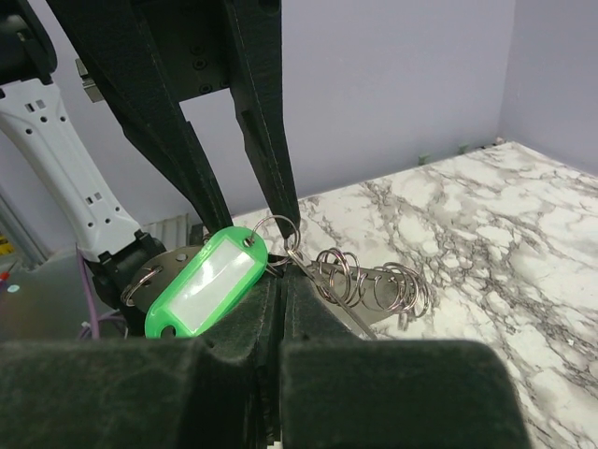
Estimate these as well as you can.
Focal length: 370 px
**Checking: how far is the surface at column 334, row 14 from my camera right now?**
65.9 centimetres

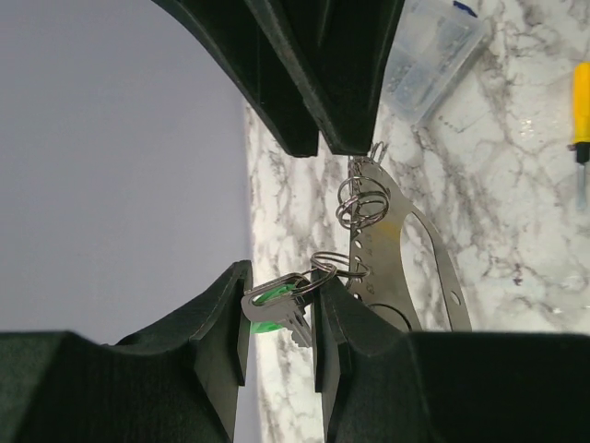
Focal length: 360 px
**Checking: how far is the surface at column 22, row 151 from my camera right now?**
52.5 centimetres

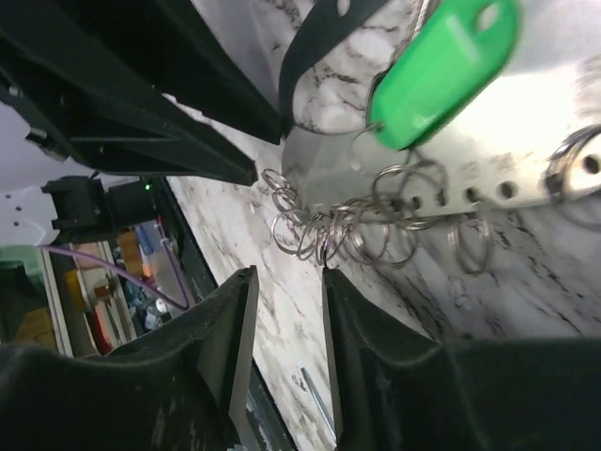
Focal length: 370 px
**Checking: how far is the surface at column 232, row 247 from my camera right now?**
31.6 centimetres

